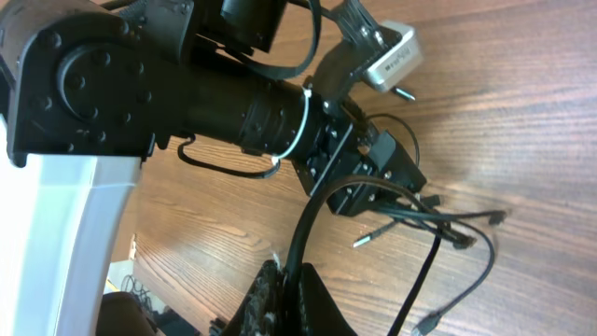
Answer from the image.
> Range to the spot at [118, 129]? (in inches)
Estimated at 5.6 inches.
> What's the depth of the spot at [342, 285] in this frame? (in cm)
I'd estimate 46.9 centimeters.
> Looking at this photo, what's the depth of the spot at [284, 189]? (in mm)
Close to 548 millimeters.
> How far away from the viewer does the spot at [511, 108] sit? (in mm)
I'd say 344 millimeters.
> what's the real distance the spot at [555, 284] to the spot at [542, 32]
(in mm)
272 millimeters
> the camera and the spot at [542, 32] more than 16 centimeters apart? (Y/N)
Y
